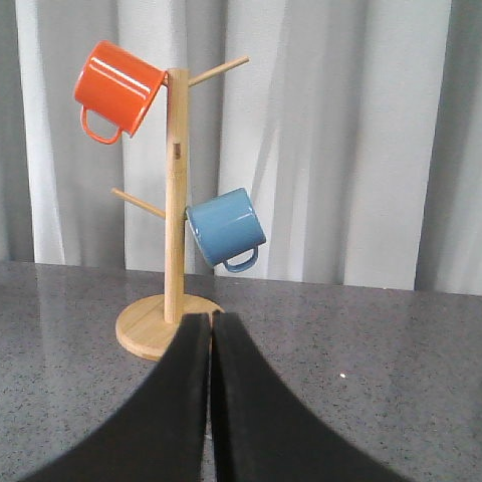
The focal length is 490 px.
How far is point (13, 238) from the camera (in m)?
0.74
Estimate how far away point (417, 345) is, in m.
0.55
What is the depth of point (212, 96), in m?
0.63
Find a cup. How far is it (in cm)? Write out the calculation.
Position in the image: (224, 223)
Opposite edges: (198, 245), (258, 223)
Span in the image = sqrt((258 - 198)**2 + (245 - 223)**2) = 64 px
Physical span ~ 6.6 cm
Distance = focal length * physical span / span in the image = 490 * 6.6 / 64 = 50.5 cm
